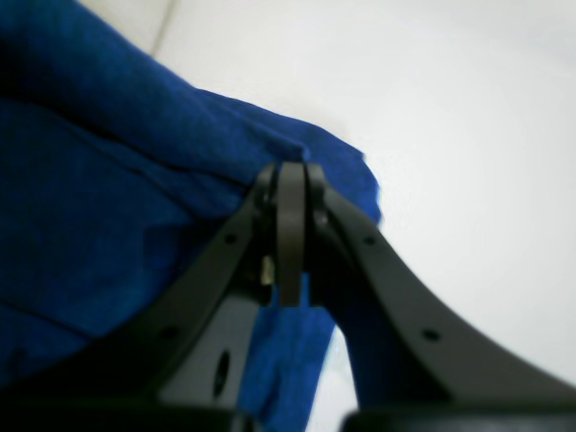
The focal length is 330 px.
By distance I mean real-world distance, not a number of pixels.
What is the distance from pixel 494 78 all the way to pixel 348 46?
0.302ft

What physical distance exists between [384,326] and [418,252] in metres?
0.145

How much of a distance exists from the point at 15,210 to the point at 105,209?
0.035m

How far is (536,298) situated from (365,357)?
0.213 meters

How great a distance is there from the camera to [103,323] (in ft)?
0.460

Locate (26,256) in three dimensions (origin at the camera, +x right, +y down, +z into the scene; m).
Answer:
(-0.108, 0.017, 0.138)

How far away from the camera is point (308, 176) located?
0.105 m

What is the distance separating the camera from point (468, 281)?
0.205 metres

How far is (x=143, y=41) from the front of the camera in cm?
14.6

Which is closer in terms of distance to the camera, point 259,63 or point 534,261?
point 259,63

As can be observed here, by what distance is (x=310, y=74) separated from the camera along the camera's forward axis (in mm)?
163

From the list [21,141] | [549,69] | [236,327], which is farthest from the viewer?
[549,69]

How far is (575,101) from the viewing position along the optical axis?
0.201m

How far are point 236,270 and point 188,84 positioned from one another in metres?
0.097

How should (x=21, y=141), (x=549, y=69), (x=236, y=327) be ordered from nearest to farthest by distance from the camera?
(x=236, y=327), (x=21, y=141), (x=549, y=69)

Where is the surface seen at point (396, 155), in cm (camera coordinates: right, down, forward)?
(6.0, -3.4, 18.0)

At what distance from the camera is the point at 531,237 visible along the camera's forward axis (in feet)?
0.690

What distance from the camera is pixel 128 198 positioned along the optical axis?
0.462ft

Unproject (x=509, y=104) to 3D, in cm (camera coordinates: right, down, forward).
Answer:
(13.2, -6.7, 19.1)

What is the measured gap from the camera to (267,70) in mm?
159

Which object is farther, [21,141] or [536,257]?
[536,257]

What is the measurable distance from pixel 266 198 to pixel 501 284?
193 mm

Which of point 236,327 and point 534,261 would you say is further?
point 534,261
